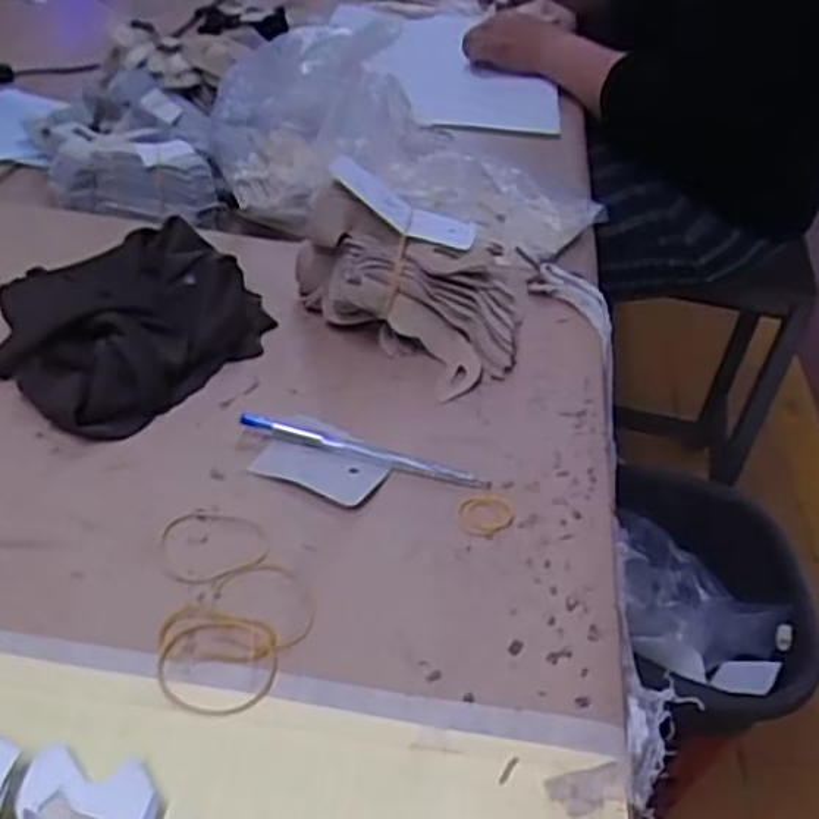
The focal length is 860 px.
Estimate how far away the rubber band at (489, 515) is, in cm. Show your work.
Edges: (458, 515), (514, 515)
True size across the line of sight ≈ 3.0 cm
Size in pixels = 514 - 458 = 56 px
Distance from the camera = focal length · true size / size in pixels = 860 · 3.0 / 56 = 46.1 cm
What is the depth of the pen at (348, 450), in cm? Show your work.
Edges: (238, 417), (485, 486)
True size across the line of sight ≈ 14.1 cm
Size in pixels = √((485 - 238)² + (486 - 417)²) = 256 px
Distance from the camera = focal length · true size / size in pixels = 860 · 14.1 / 256 = 47.4 cm
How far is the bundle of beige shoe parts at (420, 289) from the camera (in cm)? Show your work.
Edges: (308, 219), (516, 358)
True size across the line of sight ≈ 16.1 cm
Size in pixels = √((516 - 308)² + (358 - 219)²) = 250 px
Distance from the camera = focal length · true size / size in pixels = 860 · 16.1 / 250 = 55.4 cm
